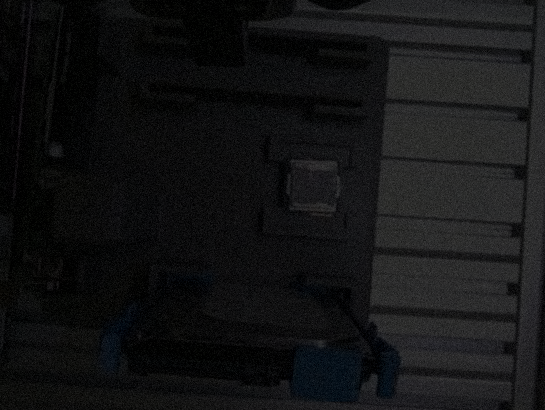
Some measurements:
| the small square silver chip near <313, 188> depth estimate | 35.5 cm |
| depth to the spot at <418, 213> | 37.4 cm |
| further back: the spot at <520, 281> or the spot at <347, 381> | the spot at <520, 281> |
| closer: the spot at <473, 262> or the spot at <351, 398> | the spot at <351, 398> |
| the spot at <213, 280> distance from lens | 35.3 cm |
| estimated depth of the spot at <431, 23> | 37.9 cm |
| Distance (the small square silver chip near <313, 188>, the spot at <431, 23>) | 14.1 cm |
